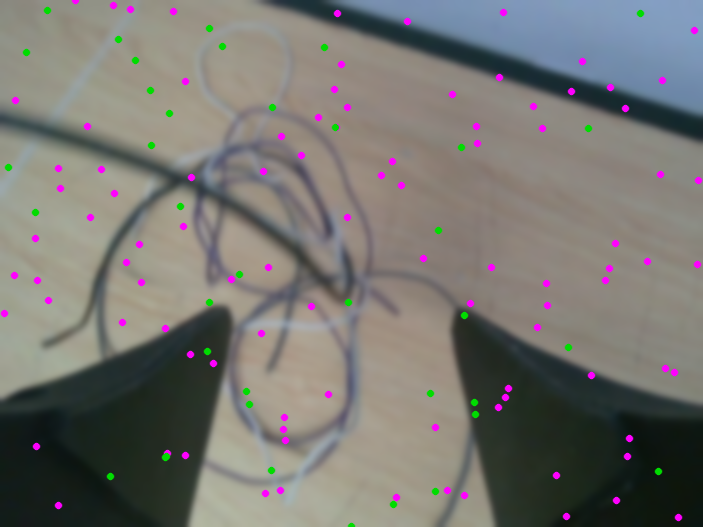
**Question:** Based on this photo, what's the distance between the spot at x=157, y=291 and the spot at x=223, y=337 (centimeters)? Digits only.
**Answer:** 14.4

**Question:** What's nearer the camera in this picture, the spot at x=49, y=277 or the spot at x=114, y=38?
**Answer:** spot at x=49, y=277

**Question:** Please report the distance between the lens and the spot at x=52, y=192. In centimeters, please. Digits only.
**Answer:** 28.6

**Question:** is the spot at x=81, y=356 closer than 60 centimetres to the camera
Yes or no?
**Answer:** yes

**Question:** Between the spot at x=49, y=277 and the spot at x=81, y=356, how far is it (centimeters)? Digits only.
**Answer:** 5.6

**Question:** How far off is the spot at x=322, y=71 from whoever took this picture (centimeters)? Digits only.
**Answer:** 30.2

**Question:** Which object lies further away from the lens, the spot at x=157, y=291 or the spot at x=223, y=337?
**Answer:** spot at x=157, y=291

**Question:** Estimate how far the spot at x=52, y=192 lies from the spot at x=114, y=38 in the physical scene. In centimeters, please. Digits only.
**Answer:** 12.7

